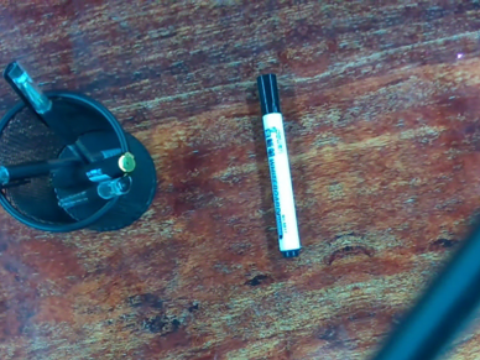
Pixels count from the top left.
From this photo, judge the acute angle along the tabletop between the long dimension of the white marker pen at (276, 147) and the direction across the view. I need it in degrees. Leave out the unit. 83
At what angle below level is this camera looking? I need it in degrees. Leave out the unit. 81
